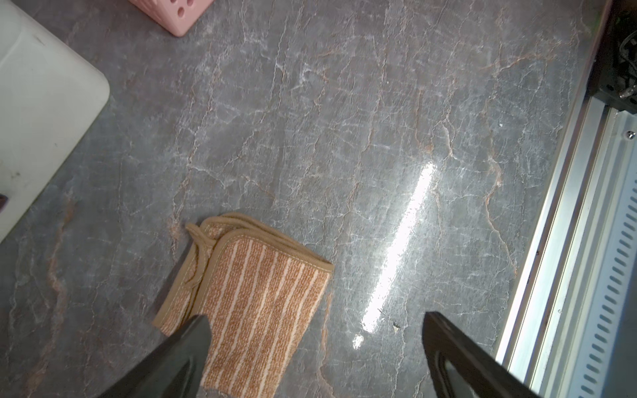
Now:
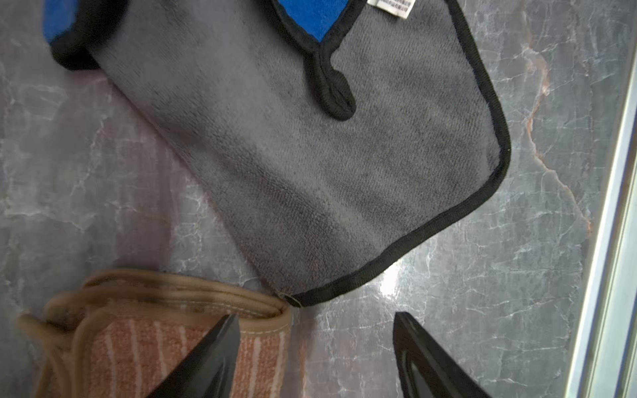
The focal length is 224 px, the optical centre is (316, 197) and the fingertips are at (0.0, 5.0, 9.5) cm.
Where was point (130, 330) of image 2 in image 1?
[248, 246]
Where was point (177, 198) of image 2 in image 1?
[282, 184]
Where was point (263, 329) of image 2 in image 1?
[321, 266]
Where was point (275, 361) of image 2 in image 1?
[320, 290]
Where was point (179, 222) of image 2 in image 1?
[279, 198]
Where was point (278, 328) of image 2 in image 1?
[327, 270]
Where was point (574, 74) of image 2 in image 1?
[515, 179]
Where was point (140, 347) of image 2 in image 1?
[250, 258]
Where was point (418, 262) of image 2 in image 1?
[410, 262]
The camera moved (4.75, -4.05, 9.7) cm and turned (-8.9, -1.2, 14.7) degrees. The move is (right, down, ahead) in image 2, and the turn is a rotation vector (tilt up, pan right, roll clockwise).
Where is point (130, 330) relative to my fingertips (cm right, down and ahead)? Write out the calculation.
Match in image 1: (248, 246)
Lens distortion: small
Corrected for the turn = (248, 246) rotated by (8.9, 1.2, -14.7) degrees = (265, 225)
Shift in x = 265 - 130 = 135 px
Pixels from centre = 265 - 316 = -51 px
Depth = (focal length × move right - pixels from centre × move ahead) / shift = (224 × 4.75 - (-51) × 9.7) / 135 = (1064 - (-494.7)) / 135 = 1558.7 / 135 = 11.5 cm
Right of the camera ≈ -9.6 cm
Down from the camera ≈ 6.4 cm
Offset = (right, down, depth) - fingertips = (-9.6, 6.4, 11.5) - (0.0, 5.0, 9.5) = (-9.6, 1.4, 2.0) cm
Between the fingers? no
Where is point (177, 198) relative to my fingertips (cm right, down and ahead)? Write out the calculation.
Match in image 1: (282, 184)
Lens distortion: small
Corrected for the turn = (282, 184) rotated by (8.9, 1.2, -14.7) degrees = (279, 158)
Shift in x = 279 - 177 = 102 px
Pixels from centre = 279 - 316 = -37 px
Depth = (focal length × move right - pixels from centre × move ahead) / shift = (224 × 4.75 - (-37) × 9.7) / 102 = (1064 - (-358.9)) / 102 = 1422.9 / 102 = 14.0 cm
Right of the camera = (x - centre x) × depth / focal length = (177 - 316) × 14.0 / 224 = -8.7 cm
Down from the camera = (y - centre y) × depth / focal length = (198 - 197) × 14.0 / 224 = 0.1 cm
Offset = (right, down, depth) - fingertips = (-8.7, 0.1, 14.0) - (0.0, 5.0, 9.5) = (-8.7, -4.9, 4.5) cm
Between the fingers? no
